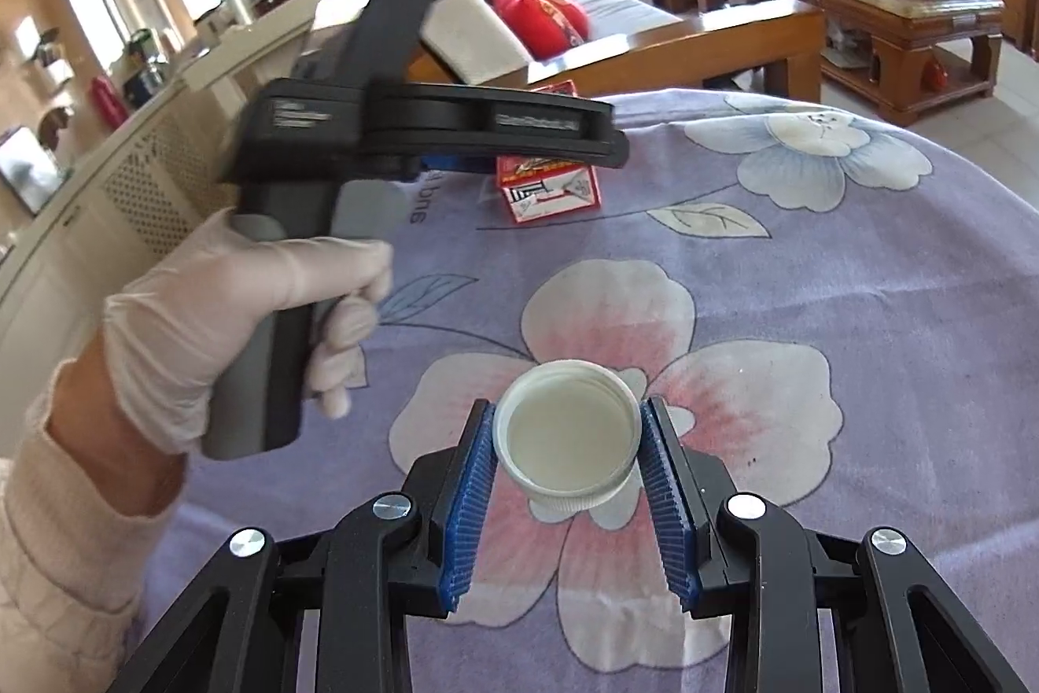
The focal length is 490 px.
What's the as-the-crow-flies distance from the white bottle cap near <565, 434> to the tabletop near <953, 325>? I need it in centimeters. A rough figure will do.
16 cm.
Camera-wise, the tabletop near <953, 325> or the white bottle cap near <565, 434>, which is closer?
The white bottle cap.
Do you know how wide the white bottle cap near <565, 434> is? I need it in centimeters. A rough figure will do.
4 cm.
